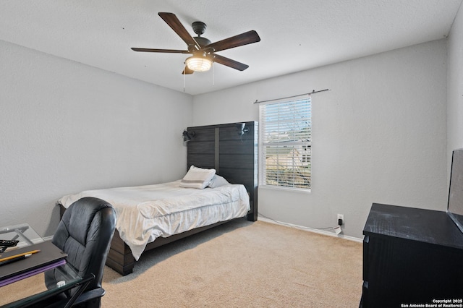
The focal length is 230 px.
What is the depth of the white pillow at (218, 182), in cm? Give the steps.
Opposite edges: (207, 187), (228, 182)
Real size ~ 37.2 cm
Size in the image = sqrt((228 - 207)**2 + (187 - 182)**2) = 22 px
Distance = focal length * real size / size in the image = 230 * 37.2 / 22 = 388.9 cm
